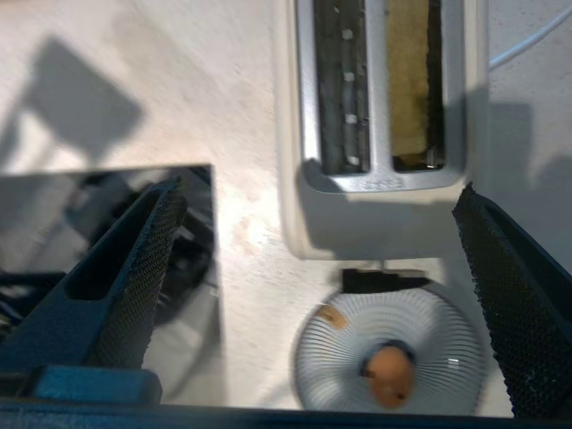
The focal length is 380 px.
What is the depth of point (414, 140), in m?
0.22
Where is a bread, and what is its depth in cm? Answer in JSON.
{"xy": [407, 89], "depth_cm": 22.4}
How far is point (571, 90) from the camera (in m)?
0.36
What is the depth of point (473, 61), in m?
0.21
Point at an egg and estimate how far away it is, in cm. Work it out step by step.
Position in the image: (389, 372)
Edge pixels: (370, 390), (412, 363)
Apparent span = sqrt((412 - 370)^2 + (390 - 363)^2) = 50 px
Actual span: about 4.9 cm
Depth = focal length * actual span / apparent span = 380 * 4.9 / 50 = 37.2 cm
